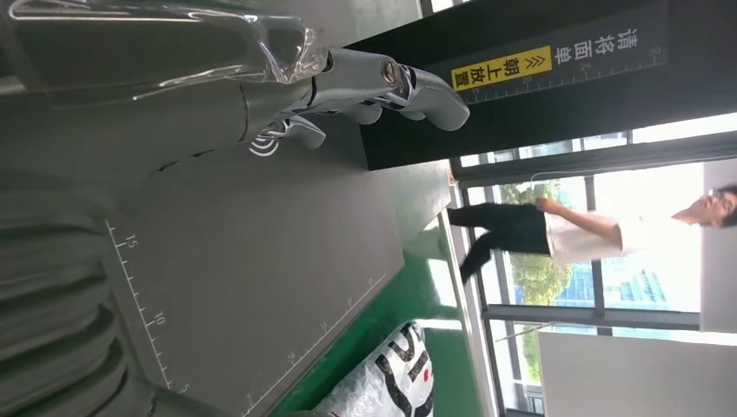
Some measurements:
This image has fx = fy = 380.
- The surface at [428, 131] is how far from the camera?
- 15.7 inches
